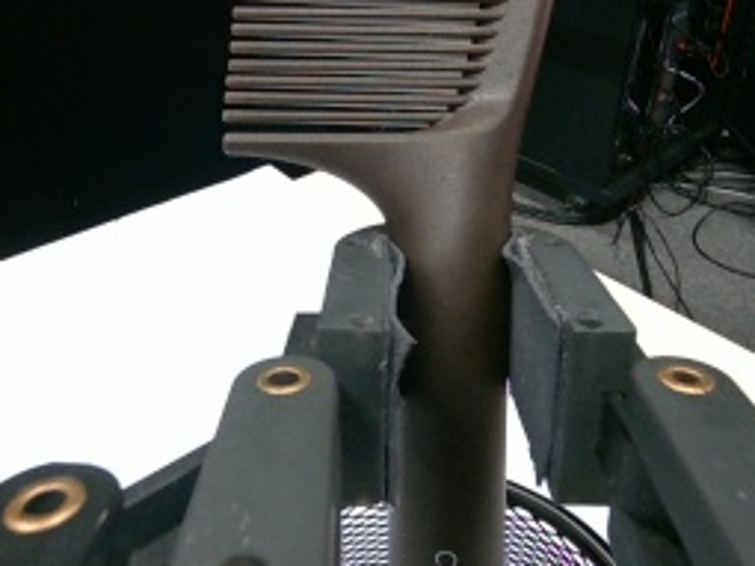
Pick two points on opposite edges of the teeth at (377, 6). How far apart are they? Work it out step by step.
Real size ≈ 4.0 cm
Endpoints: (237, 4), (500, 9)
Size in pixels = √((500 − 237)² + (9 − 4)²) = 263 px
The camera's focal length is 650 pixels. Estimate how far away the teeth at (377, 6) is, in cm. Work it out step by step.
Depth = focal length × real size / size in pixels = 650 × 4.0 / 263 = 9.9 cm
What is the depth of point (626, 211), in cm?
163.0
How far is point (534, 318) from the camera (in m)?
0.085
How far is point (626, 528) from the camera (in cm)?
7.2
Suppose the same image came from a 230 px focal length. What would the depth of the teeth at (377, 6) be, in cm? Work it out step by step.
Depth = focal length × real size / size in pixels = 230 × 4.0 / 263 = 3.5 cm
